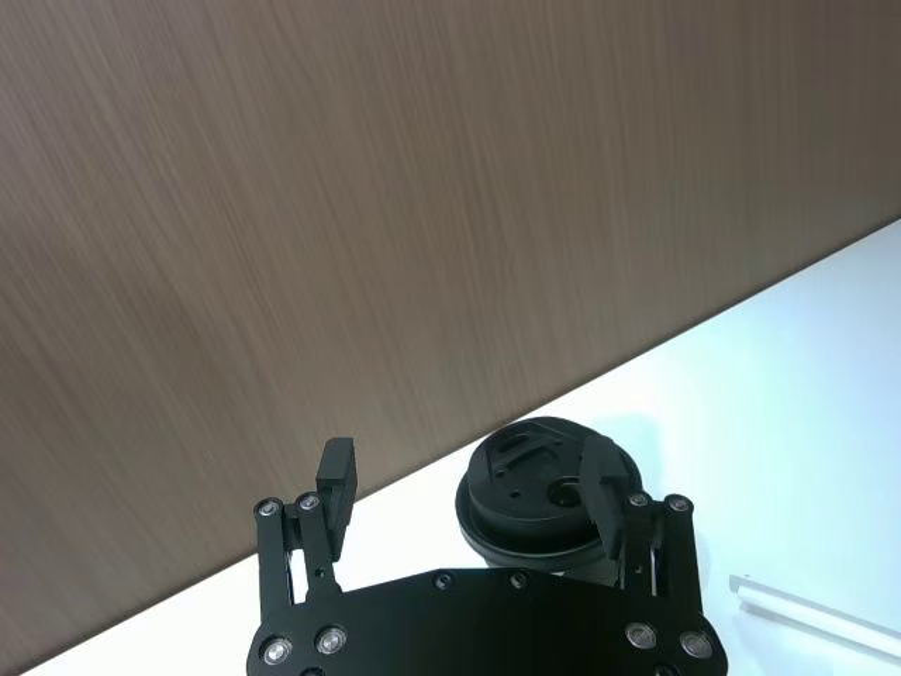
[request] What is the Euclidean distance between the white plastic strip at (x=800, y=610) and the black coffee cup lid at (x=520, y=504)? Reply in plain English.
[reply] Roughly 6.3 inches in a straight line.
